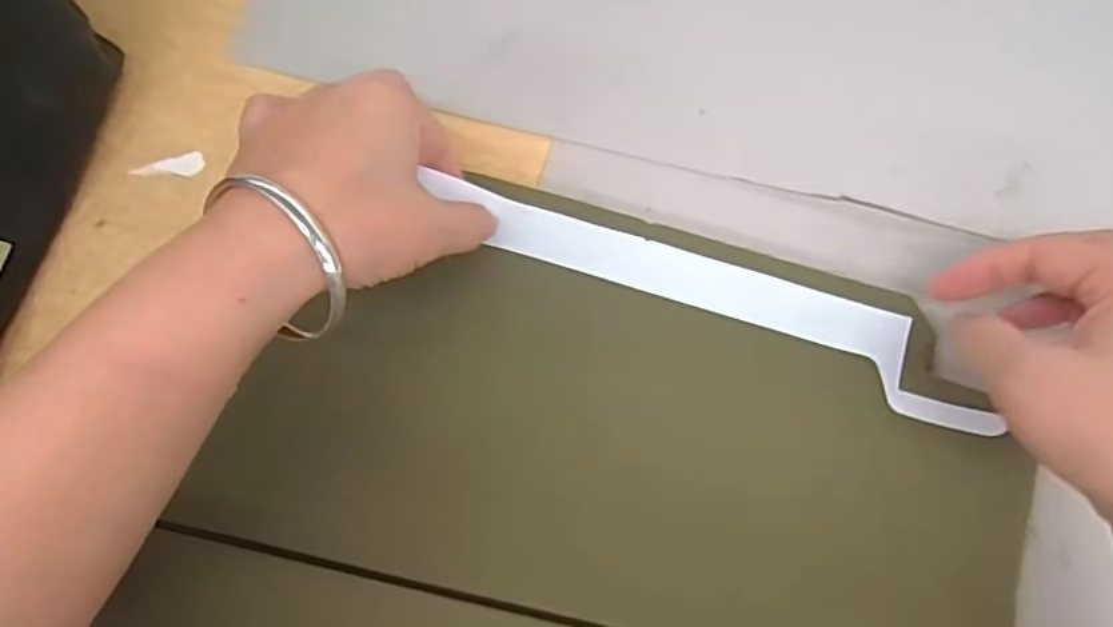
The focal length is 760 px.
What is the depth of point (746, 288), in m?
0.318
